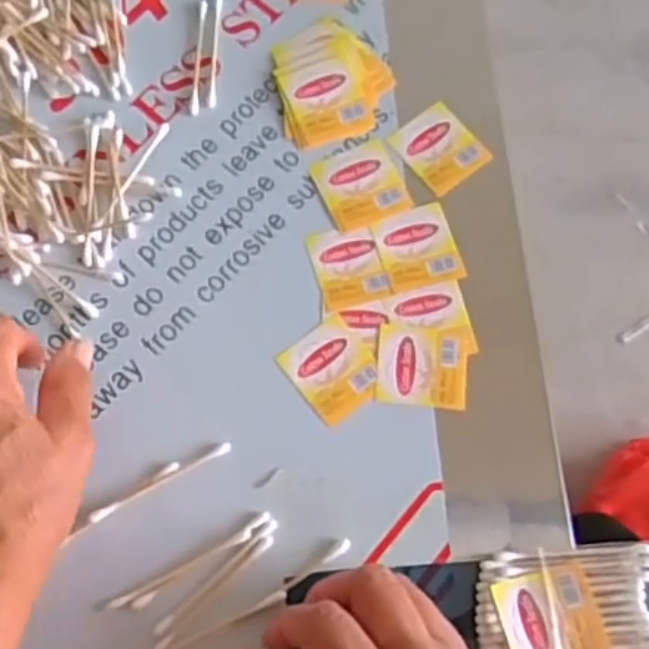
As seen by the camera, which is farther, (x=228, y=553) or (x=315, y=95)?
(x=315, y=95)

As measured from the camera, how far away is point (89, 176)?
41.9 centimetres

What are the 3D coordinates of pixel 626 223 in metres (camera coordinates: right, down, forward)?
(0.333, -0.111, 0.941)

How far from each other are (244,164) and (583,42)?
813mm

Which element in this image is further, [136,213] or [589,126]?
[589,126]

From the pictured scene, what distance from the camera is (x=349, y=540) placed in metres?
0.376

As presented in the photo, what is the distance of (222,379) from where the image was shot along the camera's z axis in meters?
0.396

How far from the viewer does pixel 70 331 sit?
396mm

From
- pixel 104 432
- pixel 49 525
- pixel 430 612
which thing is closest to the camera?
pixel 49 525

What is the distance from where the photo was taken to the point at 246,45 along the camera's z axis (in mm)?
458

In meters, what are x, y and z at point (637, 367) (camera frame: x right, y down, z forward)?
(0.333, 0.046, 0.900)

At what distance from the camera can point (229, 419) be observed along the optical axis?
38.8 centimetres

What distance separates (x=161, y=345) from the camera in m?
0.399

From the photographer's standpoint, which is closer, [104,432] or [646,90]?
[104,432]

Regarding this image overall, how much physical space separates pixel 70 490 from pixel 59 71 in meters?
0.239

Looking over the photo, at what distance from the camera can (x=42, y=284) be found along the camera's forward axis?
400mm

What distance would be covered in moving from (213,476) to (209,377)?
0.159 ft

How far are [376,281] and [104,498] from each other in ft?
0.553

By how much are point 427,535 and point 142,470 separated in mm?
135

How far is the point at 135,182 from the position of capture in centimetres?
41.9

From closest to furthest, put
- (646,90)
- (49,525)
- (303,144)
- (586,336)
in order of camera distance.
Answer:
(49,525)
(303,144)
(586,336)
(646,90)

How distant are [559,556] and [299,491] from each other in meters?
0.120

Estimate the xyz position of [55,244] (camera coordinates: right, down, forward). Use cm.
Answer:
(-13.4, -4.0, 40.5)
